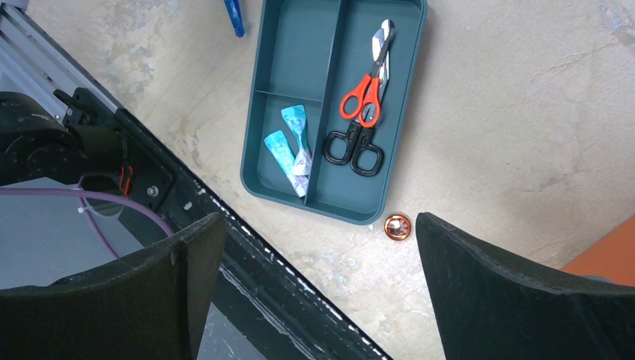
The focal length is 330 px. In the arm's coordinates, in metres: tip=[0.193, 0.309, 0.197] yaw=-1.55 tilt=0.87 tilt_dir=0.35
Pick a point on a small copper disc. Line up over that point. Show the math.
Small copper disc: pixel (397, 226)
Going straight down, the gripper lands at: (384, 187)
Error right in the image: about 0.009 m
Error up in the image: about -0.041 m
Image right, in the arm's axes = (cos(yaw), sin(yaw)) = (cos(-1.55), sin(-1.55)) = (0.021, -1.000)
Image up, in the arm's axes = (-sin(yaw), cos(yaw)) = (1.000, 0.021)
Move = error right * image right + error up * image up = 0.009 * (0.021, -1.000) + (-0.041) * (1.000, 0.021) = (-0.041, -0.010) m
New position = tip + move = (0.193, 0.309) + (-0.041, -0.010) = (0.152, 0.299) m
Length of the move = sqrt((-0.041)^2 + (-0.010)^2) = 0.042 m
Already lined up (within 0.02 m)? 0.042 >= 0.02, so no
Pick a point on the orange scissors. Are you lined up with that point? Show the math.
Orange scissors: pixel (365, 93)
Going straight down, the gripper lands at: (384, 187)
Error right in the image: about -0.023 m
Error up in the image: about 0.089 m
Image right, in the arm's axes = (cos(yaw), sin(yaw)) = (cos(-1.55), sin(-1.55)) = (0.021, -1.000)
Image up, in the arm's axes = (-sin(yaw), cos(yaw)) = (1.000, 0.021)
Move = error right * image right + error up * image up = -0.023 * (0.021, -1.000) + 0.089 * (1.000, 0.021) = (0.089, 0.025) m
New position = tip + move = (0.193, 0.309) + (0.089, 0.025) = (0.282, 0.334) m
Length of the move = sqrt(0.089^2 + 0.025^2) = 0.092 m
Lined up (within 0.02 m)? 0.092 >= 0.02, so no
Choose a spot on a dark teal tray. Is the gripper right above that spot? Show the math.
Dark teal tray: pixel (314, 54)
Going straight down, the gripper lands at: (384, 187)
Error right in the image: about -0.077 m
Error up in the image: about 0.133 m
Image right, in the arm's axes = (cos(yaw), sin(yaw)) = (cos(-1.55), sin(-1.55)) = (0.021, -1.000)
Image up, in the arm's axes = (-sin(yaw), cos(yaw)) = (1.000, 0.021)
Move = error right * image right + error up * image up = -0.077 * (0.021, -1.000) + 0.133 * (1.000, 0.021) = (0.131, 0.080) m
New position = tip + move = (0.193, 0.309) + (0.131, 0.080) = (0.324, 0.389) m
Length of the move = sqrt(0.131^2 + 0.080^2) = 0.153 m
Lined up (within 0.02 m)? 0.153 >= 0.02, so no
